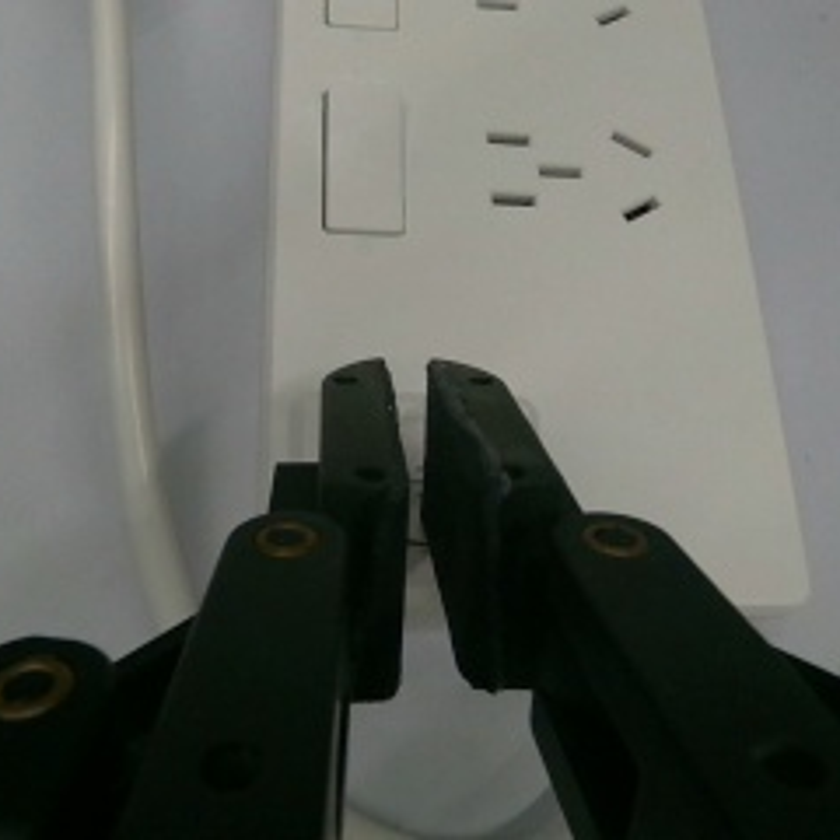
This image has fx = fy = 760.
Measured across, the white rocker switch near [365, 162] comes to 0.5 inches.
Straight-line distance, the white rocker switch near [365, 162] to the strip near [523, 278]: 1.3 inches.
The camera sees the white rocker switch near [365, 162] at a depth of 5.1 inches.
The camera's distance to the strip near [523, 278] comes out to 4.9 inches.
